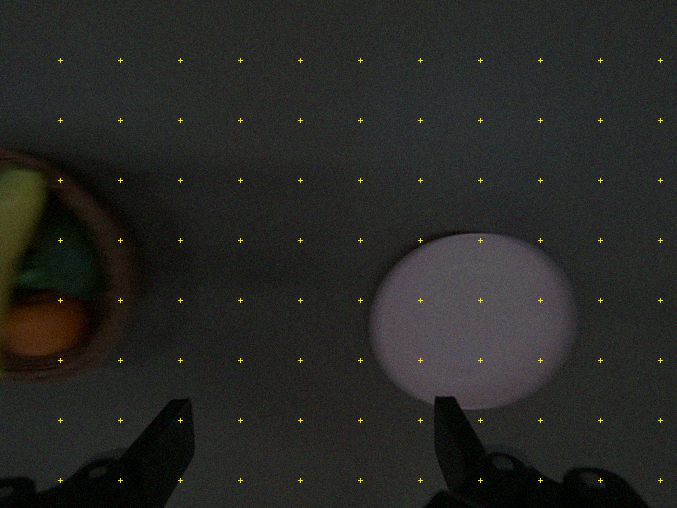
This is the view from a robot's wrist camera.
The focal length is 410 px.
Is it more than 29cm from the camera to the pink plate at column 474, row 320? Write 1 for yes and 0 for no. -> 1
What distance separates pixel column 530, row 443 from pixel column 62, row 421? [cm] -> 57.8cm
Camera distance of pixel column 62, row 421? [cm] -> 51.9cm
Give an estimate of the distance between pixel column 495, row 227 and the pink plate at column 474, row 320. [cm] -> 10.1cm
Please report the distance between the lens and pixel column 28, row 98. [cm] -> 41.8cm
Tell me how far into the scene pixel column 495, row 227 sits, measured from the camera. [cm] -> 41.3cm
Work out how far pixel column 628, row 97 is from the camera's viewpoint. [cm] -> 37.5cm
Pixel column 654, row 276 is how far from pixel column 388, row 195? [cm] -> 28.4cm
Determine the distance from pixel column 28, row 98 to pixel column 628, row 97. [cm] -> 59.1cm
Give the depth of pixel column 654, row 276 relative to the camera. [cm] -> 41.3cm
